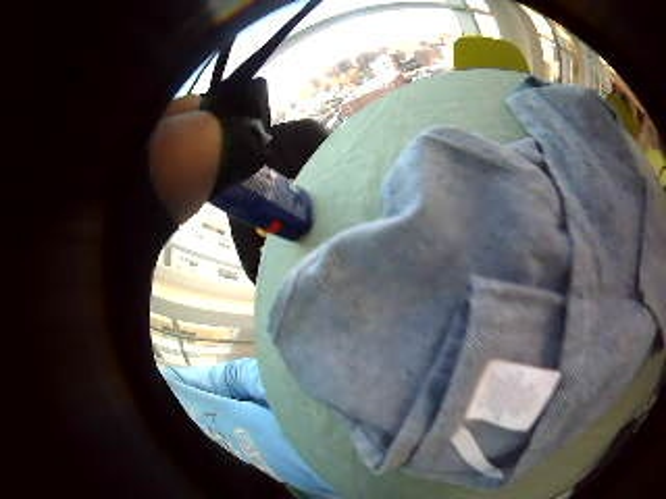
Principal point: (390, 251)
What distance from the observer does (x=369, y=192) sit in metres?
0.131

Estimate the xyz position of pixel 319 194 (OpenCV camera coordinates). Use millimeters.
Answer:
(-83, -67, 181)

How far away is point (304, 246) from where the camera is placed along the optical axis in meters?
0.159

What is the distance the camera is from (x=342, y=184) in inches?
6.31

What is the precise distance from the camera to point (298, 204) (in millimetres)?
165

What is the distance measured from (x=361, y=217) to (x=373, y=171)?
4.7 centimetres

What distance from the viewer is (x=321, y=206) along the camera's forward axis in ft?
0.549

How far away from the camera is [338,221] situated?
0.460 ft

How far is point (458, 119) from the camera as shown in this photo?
11.6cm

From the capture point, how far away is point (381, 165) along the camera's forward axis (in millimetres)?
137

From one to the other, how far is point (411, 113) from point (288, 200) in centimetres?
16.9

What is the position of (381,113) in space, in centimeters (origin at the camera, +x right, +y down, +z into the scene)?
(-1.3, -19.9, 19.2)

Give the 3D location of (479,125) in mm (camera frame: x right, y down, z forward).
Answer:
(74, -105, 104)

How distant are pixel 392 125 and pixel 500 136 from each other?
0.119 m

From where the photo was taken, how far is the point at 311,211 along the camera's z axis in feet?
0.581
